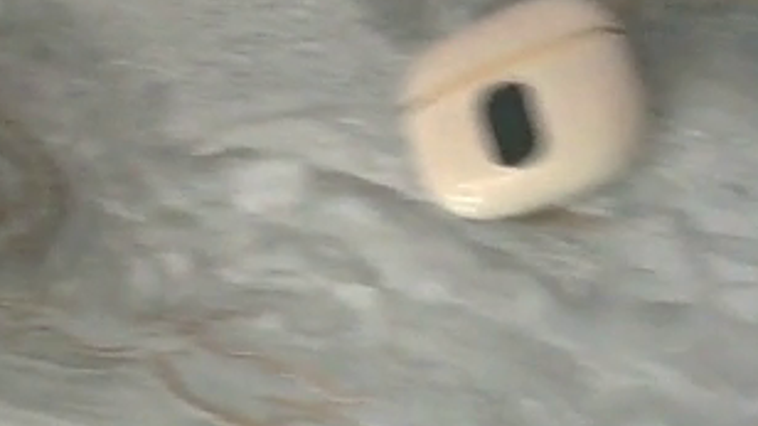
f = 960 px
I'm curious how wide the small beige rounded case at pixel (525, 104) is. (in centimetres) 5.2 centimetres
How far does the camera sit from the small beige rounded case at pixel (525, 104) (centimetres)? 20.9 centimetres
